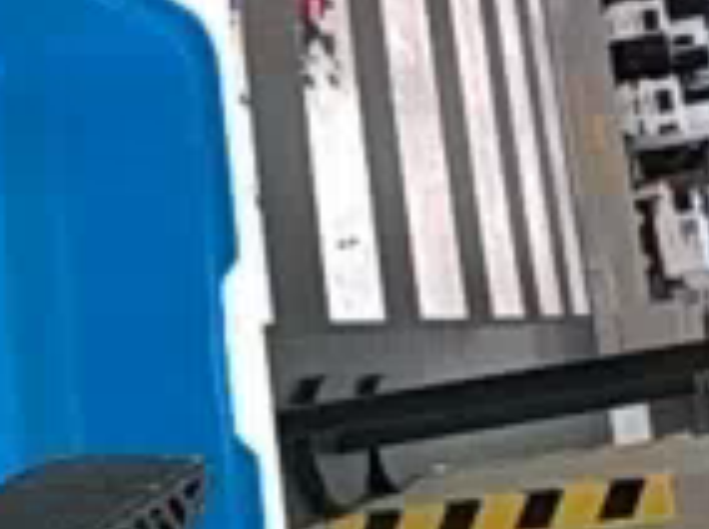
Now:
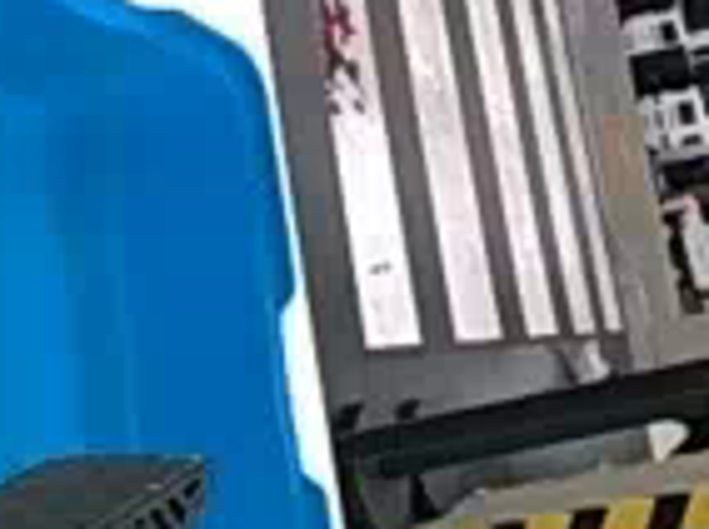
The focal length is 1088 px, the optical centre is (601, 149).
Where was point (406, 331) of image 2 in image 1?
[371, 307]
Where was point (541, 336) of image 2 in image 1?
[507, 317]
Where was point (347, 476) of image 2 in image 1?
[297, 448]
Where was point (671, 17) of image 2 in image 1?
[653, 4]
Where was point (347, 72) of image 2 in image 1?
[322, 45]
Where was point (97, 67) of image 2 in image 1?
[46, 28]
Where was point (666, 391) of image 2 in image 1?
[626, 377]
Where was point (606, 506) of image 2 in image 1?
[561, 488]
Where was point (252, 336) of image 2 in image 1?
[192, 305]
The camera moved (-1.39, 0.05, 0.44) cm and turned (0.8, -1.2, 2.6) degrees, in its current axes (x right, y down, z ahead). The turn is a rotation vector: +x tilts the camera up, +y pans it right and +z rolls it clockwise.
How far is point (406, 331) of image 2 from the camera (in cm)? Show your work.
Match in image 1: (371, 307)
Lens distortion: small
Corrected for the turn = (371, 307) rotated by (-0.8, 1.2, -2.6) degrees = (402, 332)
Disparity in x = 402 − 406 = -4 px, too small to triangulate
Estimated depth ≈ 302.3 cm
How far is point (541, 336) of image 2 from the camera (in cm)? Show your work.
Match in image 1: (507, 317)
Lens distortion: small
Corrected for the turn = (507, 317) rotated by (-0.8, 1.2, -2.6) degrees = (538, 336)
Disparity in x = 538 − 541 = -3 px, too small to triangulate
Estimated depth ≈ 456.0 cm
